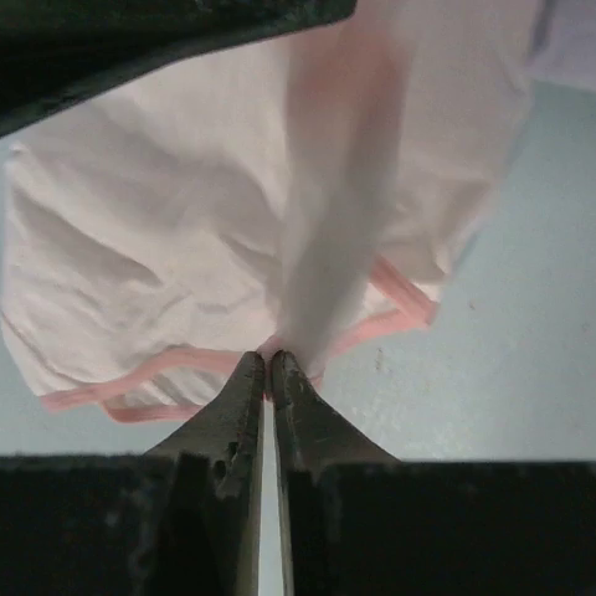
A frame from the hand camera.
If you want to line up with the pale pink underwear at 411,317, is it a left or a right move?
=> From what I can see, right.
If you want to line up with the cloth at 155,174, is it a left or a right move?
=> From what I can see, left.
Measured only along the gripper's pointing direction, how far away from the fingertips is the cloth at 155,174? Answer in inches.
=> Something like 2.8 in.
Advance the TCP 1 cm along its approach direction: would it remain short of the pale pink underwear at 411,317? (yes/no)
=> Yes
